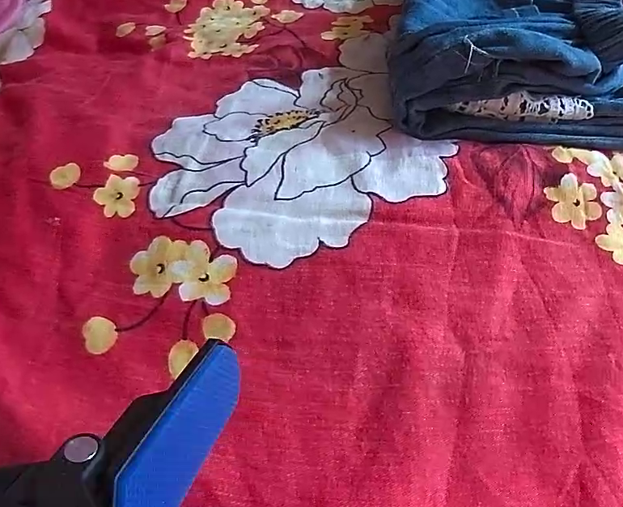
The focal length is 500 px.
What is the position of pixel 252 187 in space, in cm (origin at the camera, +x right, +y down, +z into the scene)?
(-2.6, -2.8, 21.7)

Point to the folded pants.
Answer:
(543, 66)

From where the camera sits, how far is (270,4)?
1.163ft

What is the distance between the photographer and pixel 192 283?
19.4cm

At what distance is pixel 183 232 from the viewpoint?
208 mm

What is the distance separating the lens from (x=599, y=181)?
0.675 ft

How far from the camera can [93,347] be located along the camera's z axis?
0.591 ft

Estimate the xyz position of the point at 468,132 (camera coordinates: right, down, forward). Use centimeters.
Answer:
(7.5, -5.8, 22.6)

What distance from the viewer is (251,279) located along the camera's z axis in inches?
7.60

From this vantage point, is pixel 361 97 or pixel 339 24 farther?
pixel 339 24

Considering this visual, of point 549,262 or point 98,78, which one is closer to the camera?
point 549,262

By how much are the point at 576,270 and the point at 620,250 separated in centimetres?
2.7

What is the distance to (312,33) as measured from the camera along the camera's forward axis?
0.32 meters

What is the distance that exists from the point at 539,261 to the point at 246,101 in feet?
0.57

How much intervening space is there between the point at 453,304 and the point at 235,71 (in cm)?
20.2

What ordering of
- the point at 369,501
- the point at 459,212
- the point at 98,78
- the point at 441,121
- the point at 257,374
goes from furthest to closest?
the point at 98,78 → the point at 441,121 → the point at 459,212 → the point at 257,374 → the point at 369,501

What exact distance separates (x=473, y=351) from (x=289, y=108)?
6.26 inches

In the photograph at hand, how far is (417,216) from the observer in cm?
20.2
